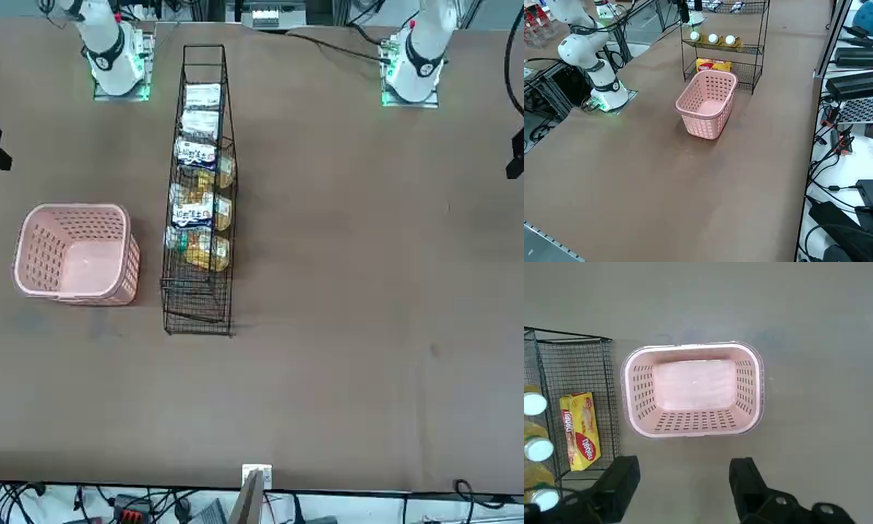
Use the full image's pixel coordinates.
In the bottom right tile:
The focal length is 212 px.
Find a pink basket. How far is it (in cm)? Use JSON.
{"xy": [692, 422], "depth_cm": 53.6}
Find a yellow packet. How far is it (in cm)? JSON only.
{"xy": [581, 437], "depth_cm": 56.3}
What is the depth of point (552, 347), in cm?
60.2
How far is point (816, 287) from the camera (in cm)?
57.4
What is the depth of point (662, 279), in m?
0.573
